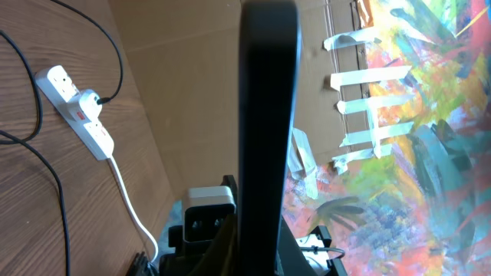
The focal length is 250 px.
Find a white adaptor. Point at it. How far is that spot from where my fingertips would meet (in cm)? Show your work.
Where the fingertips would meet: pixel (243, 226), depth ≈ 9.5 cm
White adaptor: pixel (77, 106), depth ≈ 44.3 cm
Ahead = object depth - fingertip depth = 44.3 - 9.5 = 34.8 cm
Right of the fingertips ≈ -30.0 cm
Down from the fingertips ≈ -9.0 cm
Total distance = √(ahead² + right² + down²) = √(34.8² + (-30.0)² + (-9.0)²) = 46.8 cm
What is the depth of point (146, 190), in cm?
75.7
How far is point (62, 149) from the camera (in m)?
0.440
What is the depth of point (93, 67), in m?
0.627
